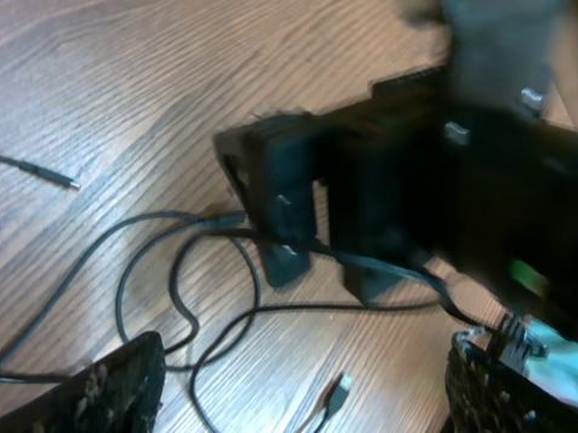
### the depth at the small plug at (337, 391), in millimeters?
405mm from the camera.

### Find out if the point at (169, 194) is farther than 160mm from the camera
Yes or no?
yes

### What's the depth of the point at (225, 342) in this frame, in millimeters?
The camera is 358mm from the point at (225, 342).

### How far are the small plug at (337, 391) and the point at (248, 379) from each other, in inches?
Just about 4in.

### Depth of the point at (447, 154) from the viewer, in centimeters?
12cm, roughly.

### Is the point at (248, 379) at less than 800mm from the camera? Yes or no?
yes

